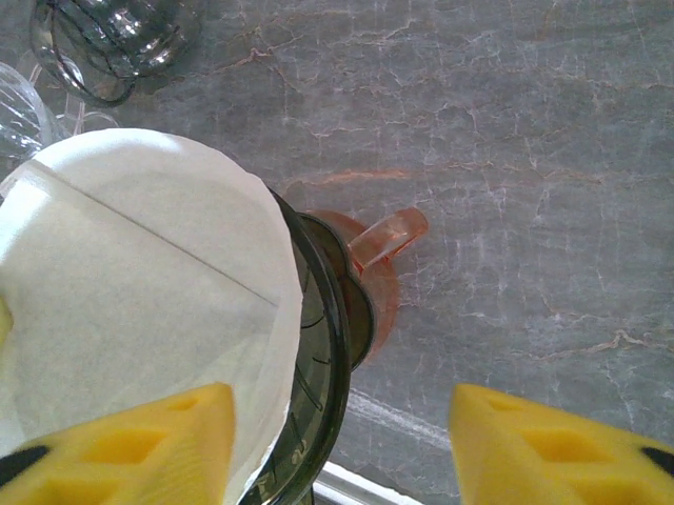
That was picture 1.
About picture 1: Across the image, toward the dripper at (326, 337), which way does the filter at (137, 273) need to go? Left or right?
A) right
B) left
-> A
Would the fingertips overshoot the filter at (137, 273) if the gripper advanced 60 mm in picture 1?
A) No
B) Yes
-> B
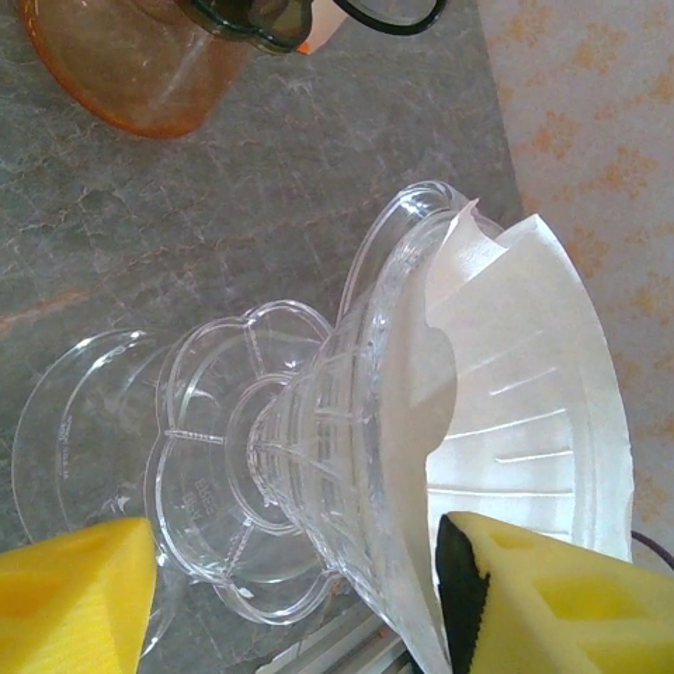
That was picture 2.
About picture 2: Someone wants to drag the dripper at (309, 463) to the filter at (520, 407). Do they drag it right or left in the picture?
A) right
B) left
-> A
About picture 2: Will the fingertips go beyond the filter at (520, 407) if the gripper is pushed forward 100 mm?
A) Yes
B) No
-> A
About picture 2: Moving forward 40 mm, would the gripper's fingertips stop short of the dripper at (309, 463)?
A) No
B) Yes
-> A
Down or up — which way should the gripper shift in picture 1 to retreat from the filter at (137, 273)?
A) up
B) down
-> B
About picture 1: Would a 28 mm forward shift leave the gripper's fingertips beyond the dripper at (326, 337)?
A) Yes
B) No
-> A
